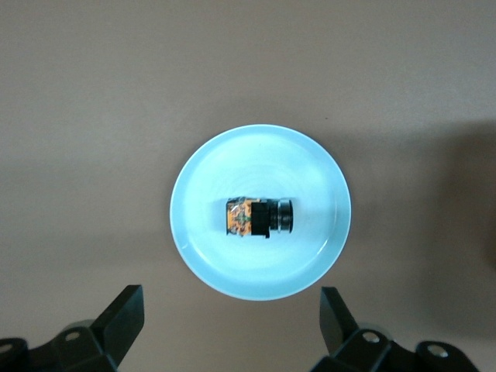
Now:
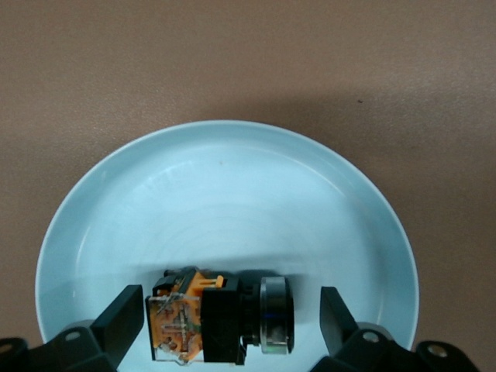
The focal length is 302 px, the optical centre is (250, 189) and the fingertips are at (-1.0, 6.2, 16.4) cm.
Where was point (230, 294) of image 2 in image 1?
[264, 204]
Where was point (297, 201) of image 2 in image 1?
[295, 164]
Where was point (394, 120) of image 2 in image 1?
[342, 127]
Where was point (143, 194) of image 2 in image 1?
[220, 159]
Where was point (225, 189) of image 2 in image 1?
[260, 157]
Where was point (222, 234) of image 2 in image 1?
[258, 179]
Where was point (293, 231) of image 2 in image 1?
[292, 178]
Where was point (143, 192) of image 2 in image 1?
[220, 158]
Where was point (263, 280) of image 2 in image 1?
[279, 200]
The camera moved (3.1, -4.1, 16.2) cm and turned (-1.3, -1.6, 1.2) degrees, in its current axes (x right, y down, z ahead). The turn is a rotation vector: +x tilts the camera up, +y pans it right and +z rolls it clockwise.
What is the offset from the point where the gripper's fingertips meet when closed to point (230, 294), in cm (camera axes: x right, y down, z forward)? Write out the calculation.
In image 1: (264, 204)
Lens distortion: small
Corrected for the turn = (264, 204) rotated by (1.3, 1.6, -1.2) degrees = (273, 197)
Parallax in y = 197 - 294 = -97 px
Pixels from centre = 197 - 189 = 8 px
Depth = (focal length * move down - pixels from centre * move ahead) / parallax = (302 * (-4.1) - 8 * 16.2) / (-97) = (-1238.2 - 129.6) / (-97) = -1367.8 / (-97) = 14.1 cm
Right of the camera = (x - centre x) * depth / focal length = (230 - 250) * 14.1 / 302 = -0.9 cm
Down from the camera = (y - centre y) * depth / focal length = (294 - 189) * 14.1 / 302 = 4.9 cm
From the fingertips = (right, down, depth) - fingertips = (-0.9, 4.9, 14.1) - (-1.0, 6.2, 16.4) = (0.1, -1.3, -2.3) cm
Between the fingers? maybe
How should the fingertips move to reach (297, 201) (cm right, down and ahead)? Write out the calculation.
In image 1: (295, 164)
Lens distortion: small
Corrected for the turn = (295, 164) rotated by (1.3, 1.6, -1.2) degrees = (303, 156)
Parallax in y = 156 - 201 = -45 px
Pixels from centre = 156 - 189 = -33 px
Depth = (focal length * move down - pixels from centre * move ahead) / parallax = (302 * (-4.1) - (-33) * 16.2) / (-45) = (-1238.2 - (-534.6)) / (-45) = -703.6 / (-45) = 15.6 cm
Right of the camera = (x - centre x) * depth / focal length = (297 - 250) * 15.6 / 302 = 2.4 cm
Down from the camera = (y - centre y) * depth / focal length = (201 - 189) * 15.6 / 302 = 0.6 cm
From the fingertips = (right, down, depth) - fingertips = (2.4, 0.6, 15.6) - (-1.0, 6.2, 16.4) = (3.4, -5.6, -0.8) cm
Between the fingers? no
